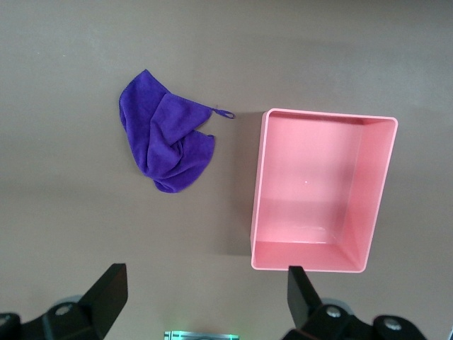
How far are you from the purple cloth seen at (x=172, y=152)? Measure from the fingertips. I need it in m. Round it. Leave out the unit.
0.42

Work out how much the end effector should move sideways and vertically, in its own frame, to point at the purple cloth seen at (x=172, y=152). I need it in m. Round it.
left by 0.10, up by 0.05

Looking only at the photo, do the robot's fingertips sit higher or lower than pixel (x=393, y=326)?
higher

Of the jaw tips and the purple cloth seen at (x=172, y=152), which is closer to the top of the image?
the purple cloth seen at (x=172, y=152)

